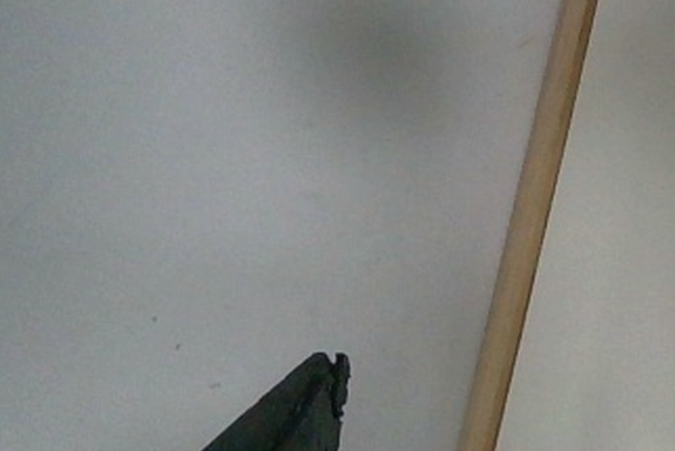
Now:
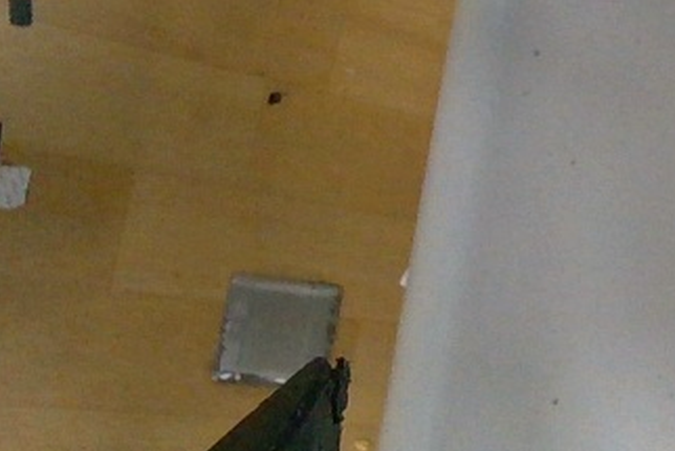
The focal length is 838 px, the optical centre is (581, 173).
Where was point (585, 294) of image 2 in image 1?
out of view
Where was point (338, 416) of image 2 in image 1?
on the gripper
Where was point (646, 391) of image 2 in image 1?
[100, 348]
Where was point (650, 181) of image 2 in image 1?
[117, 37]
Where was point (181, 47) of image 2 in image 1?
out of view
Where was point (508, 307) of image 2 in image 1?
out of view
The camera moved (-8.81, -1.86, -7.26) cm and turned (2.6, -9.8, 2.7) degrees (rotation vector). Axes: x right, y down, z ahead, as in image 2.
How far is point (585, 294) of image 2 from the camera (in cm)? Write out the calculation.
Same point in image 1: out of view, so can't triangulate
Depth by eye ~ 25.0 cm
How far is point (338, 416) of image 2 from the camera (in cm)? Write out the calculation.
Same point in image 1: it moves with the camera, so can't triangulate
Depth by eye ~ 10.2 cm
